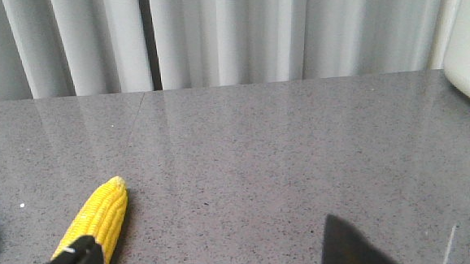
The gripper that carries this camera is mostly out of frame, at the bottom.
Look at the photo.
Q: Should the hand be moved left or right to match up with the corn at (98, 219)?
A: Left.
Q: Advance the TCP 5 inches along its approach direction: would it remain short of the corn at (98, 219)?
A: Yes.
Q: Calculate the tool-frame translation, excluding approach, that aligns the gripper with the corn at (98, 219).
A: Left: 4.5 inches / down: 5.3 inches.
